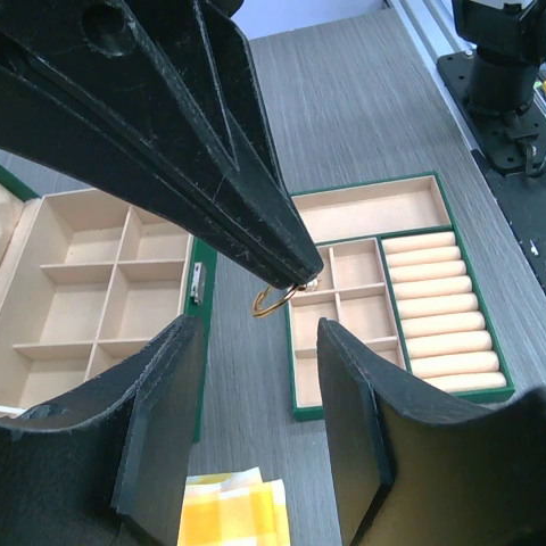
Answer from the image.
* **the box seen at (397, 283) depth along approach from the fingertips (cm):** 15
* **the box seen at (397, 283) left-right offset from the fingertips (cm):** right 11
